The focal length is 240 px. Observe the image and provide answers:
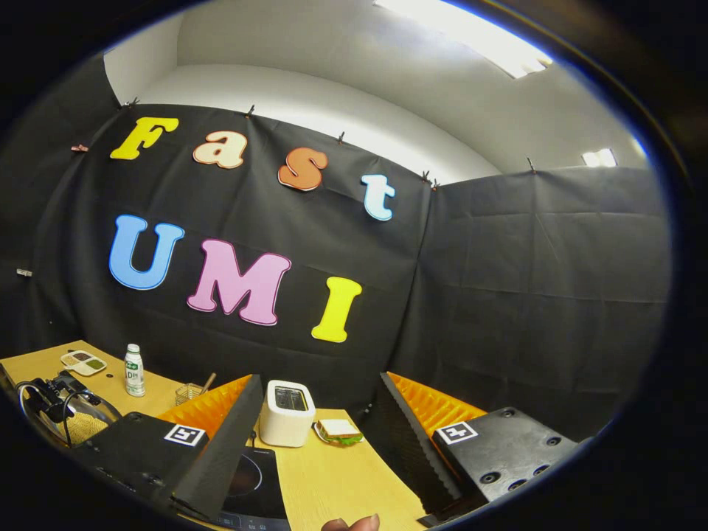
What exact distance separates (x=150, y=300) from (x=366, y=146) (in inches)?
60.47

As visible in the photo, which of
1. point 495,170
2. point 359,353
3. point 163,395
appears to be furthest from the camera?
point 495,170

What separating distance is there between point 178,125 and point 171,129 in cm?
4.0

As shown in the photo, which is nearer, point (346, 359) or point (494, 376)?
point (494, 376)

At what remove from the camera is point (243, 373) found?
79.5 cm

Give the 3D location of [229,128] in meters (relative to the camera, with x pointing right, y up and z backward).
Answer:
(-0.591, 0.798, -0.888)

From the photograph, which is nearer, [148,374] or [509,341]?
[148,374]

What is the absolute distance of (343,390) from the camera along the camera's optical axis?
0.975 meters

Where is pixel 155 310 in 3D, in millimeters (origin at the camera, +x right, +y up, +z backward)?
(-779, -204, -681)

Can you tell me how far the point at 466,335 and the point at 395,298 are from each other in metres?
0.408

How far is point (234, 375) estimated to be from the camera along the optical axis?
0.776 metres

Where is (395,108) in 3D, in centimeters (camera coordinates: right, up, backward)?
(51.3, 186.8, -196.4)

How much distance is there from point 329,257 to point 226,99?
4.237 feet

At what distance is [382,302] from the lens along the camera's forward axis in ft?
3.649

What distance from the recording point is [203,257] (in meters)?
0.800

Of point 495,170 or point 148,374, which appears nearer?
point 148,374

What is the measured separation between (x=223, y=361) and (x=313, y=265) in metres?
0.595

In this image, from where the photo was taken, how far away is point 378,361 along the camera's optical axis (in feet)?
3.536

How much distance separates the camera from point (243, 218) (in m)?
0.891

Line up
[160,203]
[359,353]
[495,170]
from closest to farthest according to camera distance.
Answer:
[160,203]
[359,353]
[495,170]

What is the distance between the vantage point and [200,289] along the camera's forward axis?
77.2cm

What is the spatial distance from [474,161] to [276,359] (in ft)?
9.879

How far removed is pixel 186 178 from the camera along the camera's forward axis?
30.94 inches
